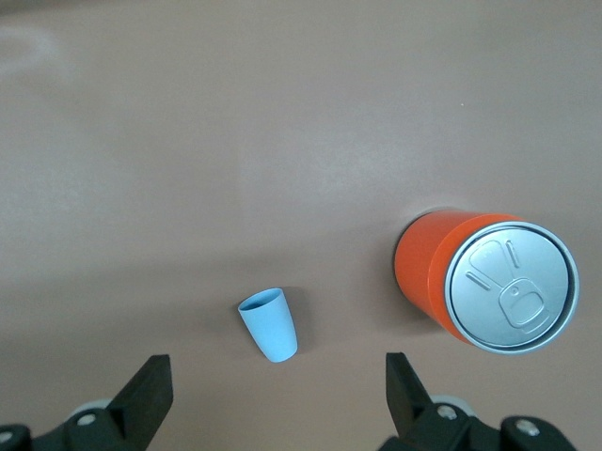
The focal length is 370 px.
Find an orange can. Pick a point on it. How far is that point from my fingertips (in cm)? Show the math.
Where the fingertips would meet: at (279, 359), depth ≈ 16.4 cm
Orange can: at (492, 276), depth ≈ 44.3 cm
Forward = object depth - fingertip depth = 44.3 - 16.4 = 27.9 cm
Right of the fingertips ≈ 24.2 cm
Down from the fingertips ≈ 0.1 cm
Straight-line distance = √(forward² + right² + down²) = √(27.9² + 24.2² + 0.1²) = 36.9 cm
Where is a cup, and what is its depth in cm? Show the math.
Location: (264, 312)
Opposite edges: (256, 293), (288, 357)
Apparent size = √((288 - 256)² + (357 - 293)²) = 72 px
Real size ≈ 12.1 cm
Distance from the camera = focal length · real size / apparent size = 370 · 12.1 / 72 = 62.2 cm
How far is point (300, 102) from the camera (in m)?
0.616
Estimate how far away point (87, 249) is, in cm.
63.0
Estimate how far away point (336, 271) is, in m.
0.639
